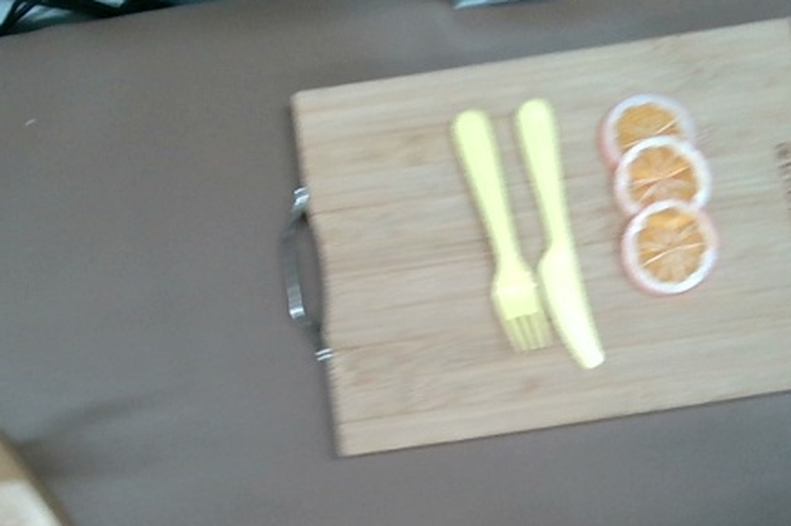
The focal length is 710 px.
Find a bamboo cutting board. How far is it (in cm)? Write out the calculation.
Location: (744, 346)
Endpoints: (538, 57), (593, 418)
Span in the image = sqrt((593 - 538)^2 + (418 - 57)^2) = 365 px
Actual span: about 23.4 cm
Depth = focal length * actual span / span in the image = 710 * 23.4 / 365 = 45.5 cm
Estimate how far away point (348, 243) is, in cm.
44.8
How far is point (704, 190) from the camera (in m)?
0.44
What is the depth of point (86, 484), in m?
0.45
